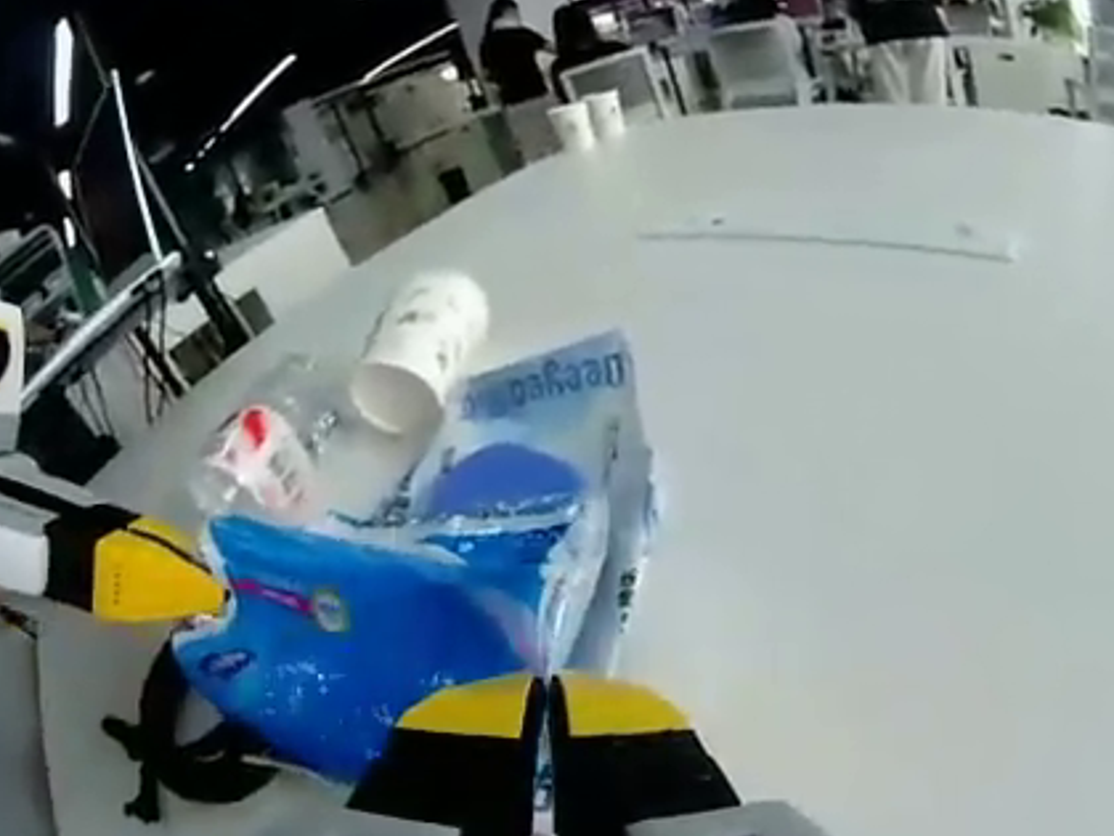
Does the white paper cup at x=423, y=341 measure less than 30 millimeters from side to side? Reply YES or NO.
NO
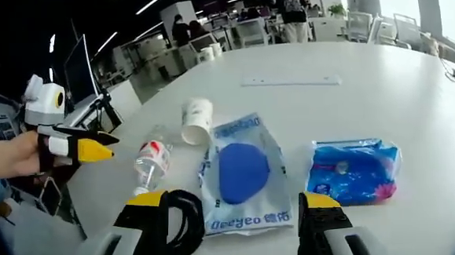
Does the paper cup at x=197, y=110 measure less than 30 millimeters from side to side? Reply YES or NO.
NO
